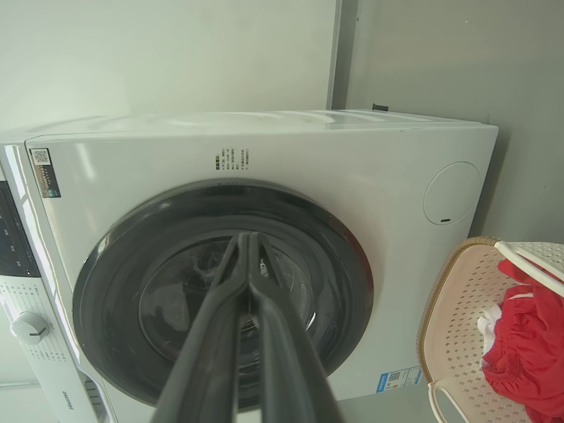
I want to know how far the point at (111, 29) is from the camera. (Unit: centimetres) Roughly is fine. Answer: 80cm
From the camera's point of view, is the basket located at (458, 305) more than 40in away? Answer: no
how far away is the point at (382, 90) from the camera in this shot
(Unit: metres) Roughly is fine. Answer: 0.84m
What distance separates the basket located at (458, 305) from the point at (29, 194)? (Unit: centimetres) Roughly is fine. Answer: 67cm
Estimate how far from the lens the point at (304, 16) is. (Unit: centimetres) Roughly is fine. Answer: 91cm
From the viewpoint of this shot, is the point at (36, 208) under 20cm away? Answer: no
